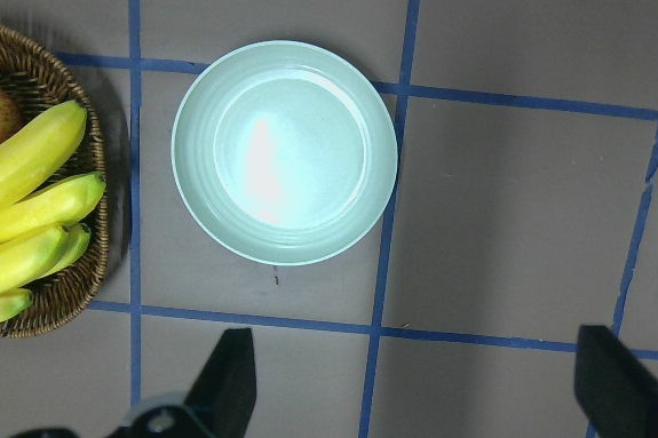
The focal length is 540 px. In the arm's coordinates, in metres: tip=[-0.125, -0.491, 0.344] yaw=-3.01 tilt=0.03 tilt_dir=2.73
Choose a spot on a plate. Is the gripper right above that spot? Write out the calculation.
Plate: pixel (283, 142)
Spot straight below the gripper: (388, 174)
Offset right in the picture ≈ -0.093 m
Offset up in the picture ≈ 0.029 m
Picture right, in the arm's axes = (cos(yaw), sin(yaw)) = (cos(-3.01), sin(-3.01)) = (-0.991, -0.131)
Picture up, in the arm's axes = (-sin(yaw), cos(yaw)) = (0.131, -0.991)
Move = offset right × picture right + offset up × picture up = -0.093 × (-0.991, -0.131) + 0.029 × (0.131, -0.991) = (0.096, -0.017) m
New position = tip + move = (-0.125, -0.491) + (0.096, -0.017) = (-0.029, -0.508) m
Length of the move = √(0.096² + (-0.017)²) = 0.097 m
Lined up (within 0.02 m)? 0.097 ≥ 0.02, so no
